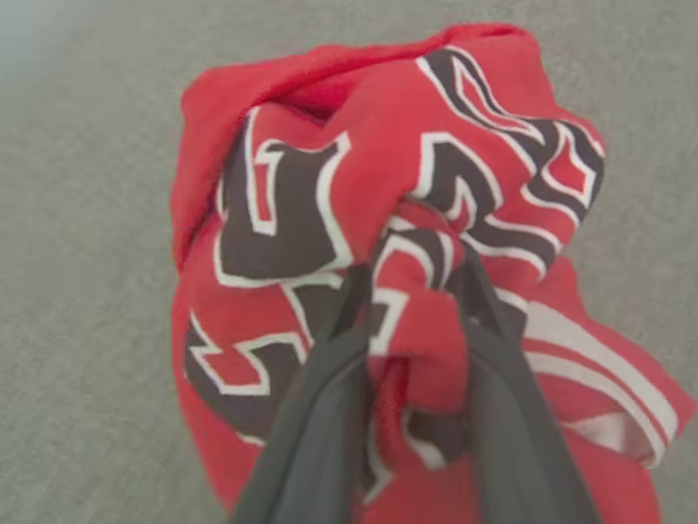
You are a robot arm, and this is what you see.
[request] How far is the spot at pixel <571, 37> located from the spot at pixel <72, 118>? Measure in inches. Tell me briefly.
[reply] Looks like 10.3 inches.
[request] Of the spot at pixel <24, 317> and the spot at pixel <668, 314>, which is a longer way from the camera? Tell me briefly.
[reply] Farther: the spot at pixel <24, 317>
[request] From the camera, how far is the spot at pixel <161, 161>? Measure in inches. Tell me briefly.
[reply] Approximately 10.4 inches.
[request] What's the camera depth reading for the spot at pixel <19, 354>? Measure in inches. Tell me briefly.
[reply] The depth is 9.5 inches.
[request] Depth reading at the spot at pixel <102, 218>? Measure in inches. Tell me briefly.
[reply] Roughly 10.2 inches.
[request] Report the depth value at the spot at pixel <571, 37>. Measure in inches. Tell me briefly.
[reply] Roughly 10.0 inches.
[request] I'd like to know the distance between the spot at pixel <668, 314> and the spot at pixel <102, 218>. Measure in inches. Tell me briefly.
[reply] Estimated: 10.0 inches.
